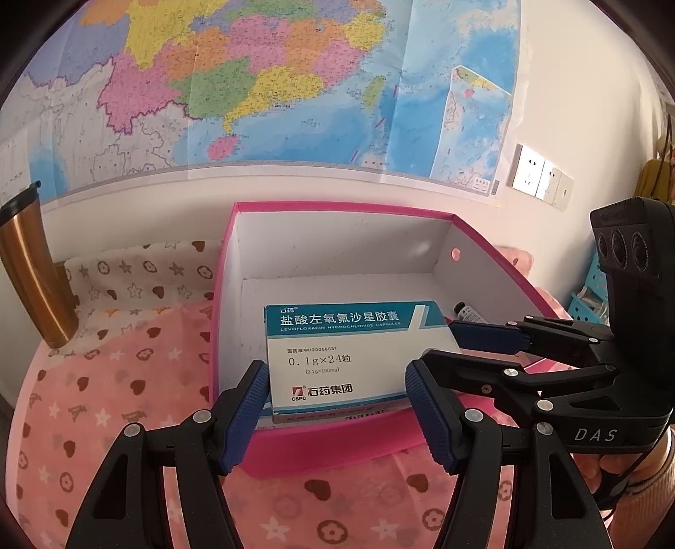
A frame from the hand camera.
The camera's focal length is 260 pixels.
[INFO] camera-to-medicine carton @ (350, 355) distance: 134mm
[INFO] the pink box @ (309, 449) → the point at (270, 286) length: 238mm
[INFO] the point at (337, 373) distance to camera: 125mm
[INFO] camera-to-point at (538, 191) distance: 372mm
